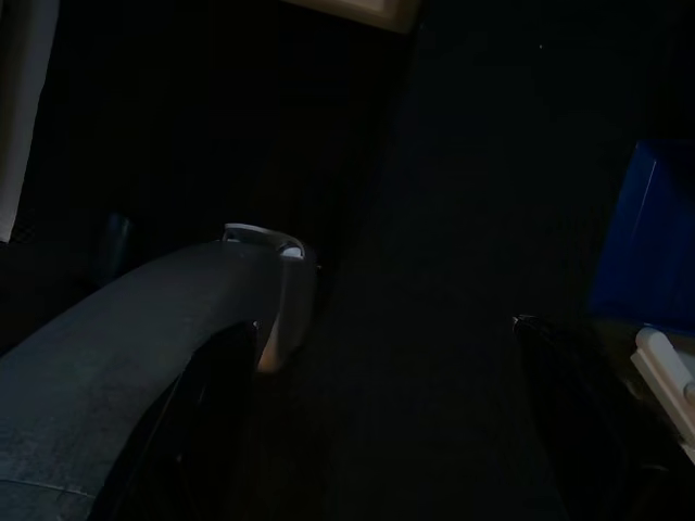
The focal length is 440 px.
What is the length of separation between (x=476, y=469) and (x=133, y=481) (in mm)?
632

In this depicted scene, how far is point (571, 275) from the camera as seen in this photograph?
598 mm

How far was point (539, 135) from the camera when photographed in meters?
0.599

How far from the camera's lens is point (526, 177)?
1.979ft

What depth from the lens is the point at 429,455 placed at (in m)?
0.616

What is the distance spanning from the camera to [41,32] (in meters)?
0.640

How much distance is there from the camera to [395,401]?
0.627 metres

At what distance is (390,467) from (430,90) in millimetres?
533

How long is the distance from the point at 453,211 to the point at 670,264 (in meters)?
0.285

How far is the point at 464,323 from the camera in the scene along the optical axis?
2.010ft

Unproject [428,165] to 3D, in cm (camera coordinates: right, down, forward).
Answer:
(11.2, -12.6, 61.5)

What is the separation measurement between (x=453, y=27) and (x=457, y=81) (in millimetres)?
74

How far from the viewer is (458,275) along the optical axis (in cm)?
61.5

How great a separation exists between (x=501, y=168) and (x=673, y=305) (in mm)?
280

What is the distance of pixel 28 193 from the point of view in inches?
26.15

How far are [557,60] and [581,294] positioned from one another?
319 mm

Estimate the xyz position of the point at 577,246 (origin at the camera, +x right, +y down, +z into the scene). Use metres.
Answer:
(0.313, -0.012, 0.598)

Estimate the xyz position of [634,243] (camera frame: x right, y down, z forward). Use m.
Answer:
(0.378, -0.016, 0.577)
